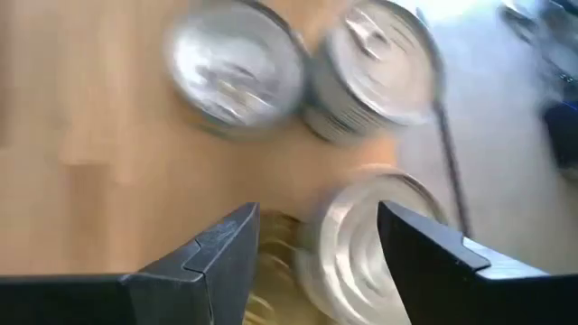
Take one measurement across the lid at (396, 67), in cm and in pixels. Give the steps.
True size ≈ 7.7 cm
Opposite edges: (344, 15), (431, 102)
Size in pixels = √((431 − 344)² + (102 − 15)²) = 123 px
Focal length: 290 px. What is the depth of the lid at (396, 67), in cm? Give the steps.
Distance from the camera = focal length × true size ÷ size in pixels = 290 × 7.7 ÷ 123 = 18.2 cm
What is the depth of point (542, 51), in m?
2.41
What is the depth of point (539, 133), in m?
2.17
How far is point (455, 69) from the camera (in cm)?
193.5
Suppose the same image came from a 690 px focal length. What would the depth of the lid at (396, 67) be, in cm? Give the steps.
Distance from the camera = focal length × true size ÷ size in pixels = 690 × 7.7 ÷ 123 = 43.2 cm
